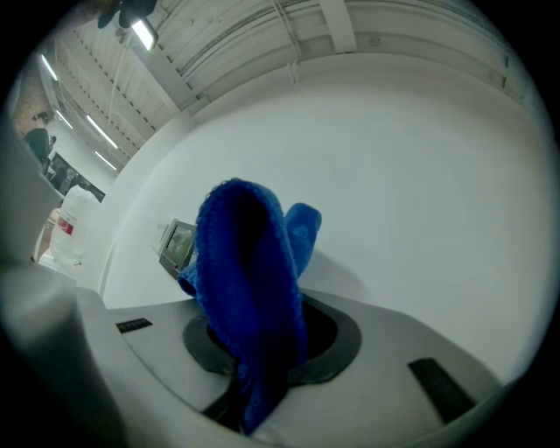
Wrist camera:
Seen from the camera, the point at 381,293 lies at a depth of 0.065m.
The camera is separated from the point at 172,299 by 0.135m.
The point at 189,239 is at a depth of 0.165m.
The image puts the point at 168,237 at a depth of 0.200m.
